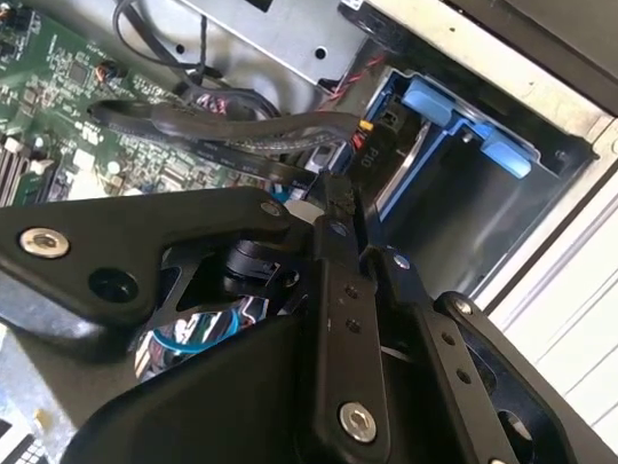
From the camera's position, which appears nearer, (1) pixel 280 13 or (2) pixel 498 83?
(2) pixel 498 83

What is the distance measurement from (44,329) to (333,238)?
68 millimetres

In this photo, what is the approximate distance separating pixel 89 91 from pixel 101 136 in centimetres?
3.0

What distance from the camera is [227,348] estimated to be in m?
0.076

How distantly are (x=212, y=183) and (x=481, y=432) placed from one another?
0.867 ft

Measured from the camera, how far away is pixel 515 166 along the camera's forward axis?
141mm

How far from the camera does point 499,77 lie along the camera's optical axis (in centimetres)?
12.6

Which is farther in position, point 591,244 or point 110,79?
point 591,244

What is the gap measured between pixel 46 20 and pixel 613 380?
486mm

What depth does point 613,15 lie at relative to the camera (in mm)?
117

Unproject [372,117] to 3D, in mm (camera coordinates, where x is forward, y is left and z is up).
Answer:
(152, -22, 39)

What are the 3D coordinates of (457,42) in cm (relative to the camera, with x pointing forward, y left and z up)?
(12.4, -4.2, 5.3)

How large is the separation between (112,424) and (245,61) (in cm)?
26.5

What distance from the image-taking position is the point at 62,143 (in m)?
0.314

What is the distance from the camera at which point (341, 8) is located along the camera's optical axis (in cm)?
15.7

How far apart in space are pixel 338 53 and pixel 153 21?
0.154 m

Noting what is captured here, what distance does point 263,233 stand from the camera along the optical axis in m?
0.104

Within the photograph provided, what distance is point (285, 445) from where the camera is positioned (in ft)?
0.213

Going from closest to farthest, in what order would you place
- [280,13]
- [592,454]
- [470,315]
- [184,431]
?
[184,431]
[592,454]
[470,315]
[280,13]

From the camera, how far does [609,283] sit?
0.324 m

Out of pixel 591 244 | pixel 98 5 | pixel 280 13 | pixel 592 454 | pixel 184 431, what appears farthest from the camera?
pixel 591 244

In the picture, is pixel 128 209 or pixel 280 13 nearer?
pixel 128 209

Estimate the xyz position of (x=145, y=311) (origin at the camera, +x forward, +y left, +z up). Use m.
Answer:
(0.071, 0.025, -0.012)
